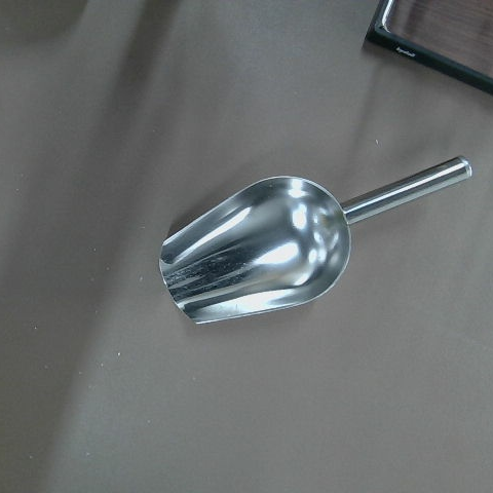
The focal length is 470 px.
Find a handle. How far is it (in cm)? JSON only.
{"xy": [454, 169], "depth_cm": 34.0}
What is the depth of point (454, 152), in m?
0.40
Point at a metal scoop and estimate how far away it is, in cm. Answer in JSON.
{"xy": [269, 249], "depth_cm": 36.0}
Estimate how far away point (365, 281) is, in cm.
39.6
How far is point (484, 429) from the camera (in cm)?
40.6
